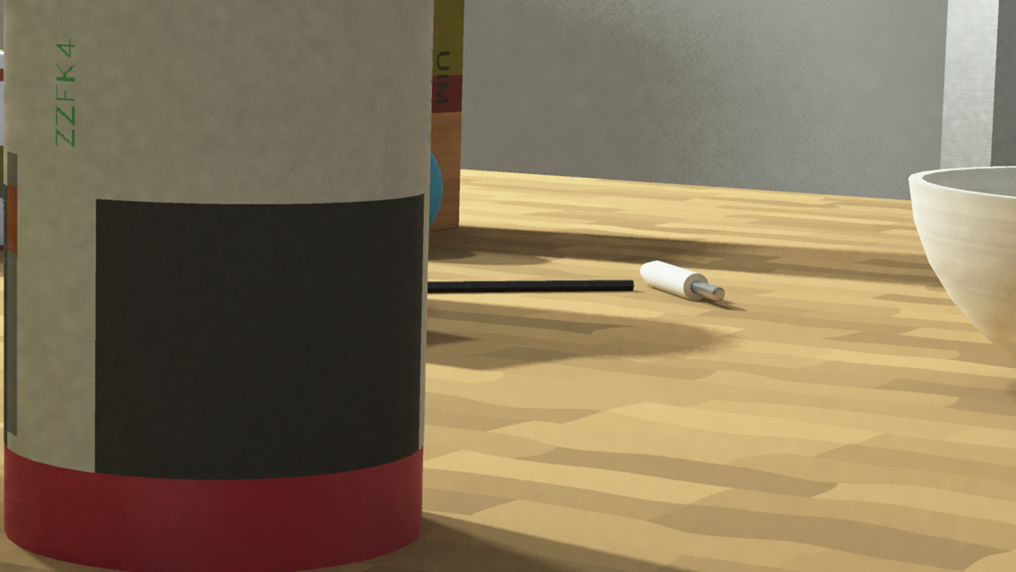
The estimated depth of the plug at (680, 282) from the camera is 28.7 inches.
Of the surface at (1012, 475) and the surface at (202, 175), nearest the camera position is the surface at (202, 175).
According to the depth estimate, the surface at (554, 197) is 42.4 inches from the camera.
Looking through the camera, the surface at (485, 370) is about 23.0 inches away.
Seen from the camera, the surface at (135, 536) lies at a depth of 14.8 inches.
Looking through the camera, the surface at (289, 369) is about 14.8 inches away.
